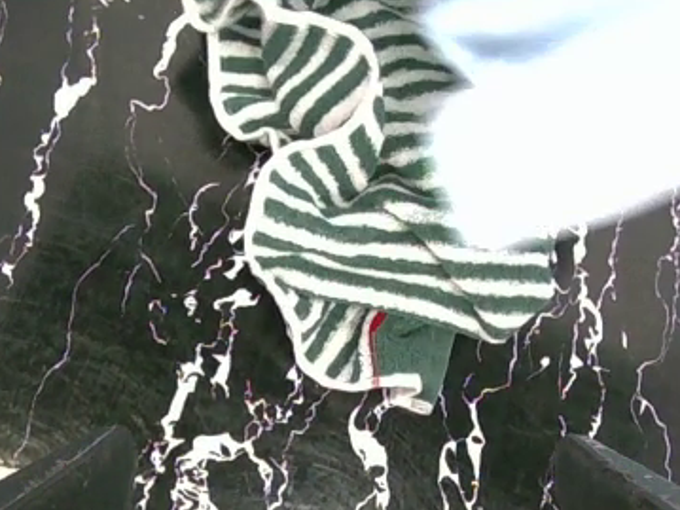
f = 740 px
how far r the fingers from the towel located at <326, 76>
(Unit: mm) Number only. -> 262
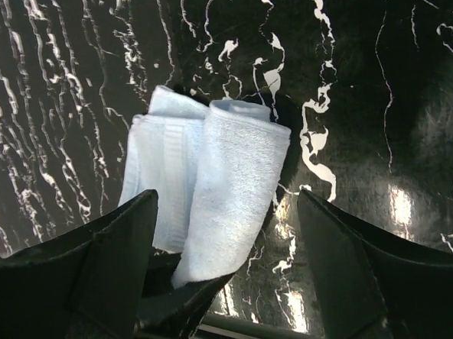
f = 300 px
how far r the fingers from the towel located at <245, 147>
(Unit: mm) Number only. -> 82
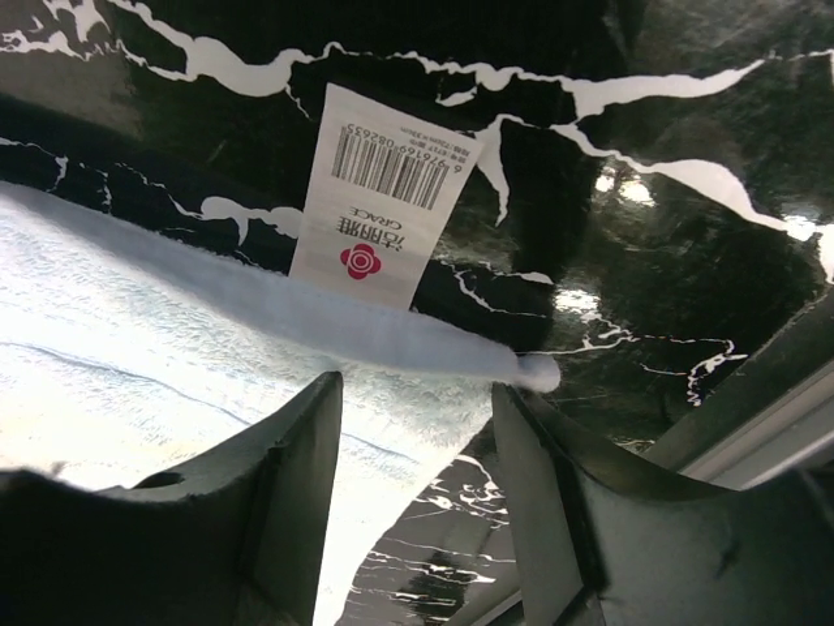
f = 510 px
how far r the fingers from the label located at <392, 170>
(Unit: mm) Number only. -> 68
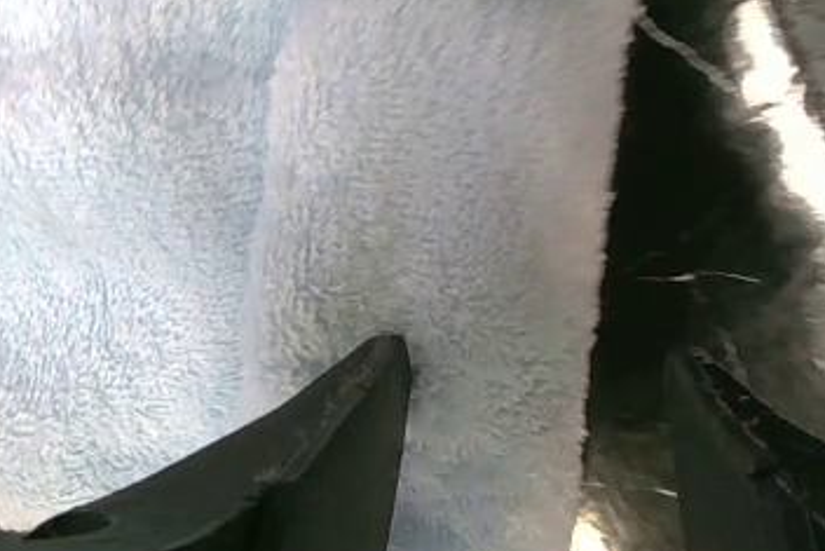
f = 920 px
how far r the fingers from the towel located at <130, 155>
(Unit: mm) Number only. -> 77
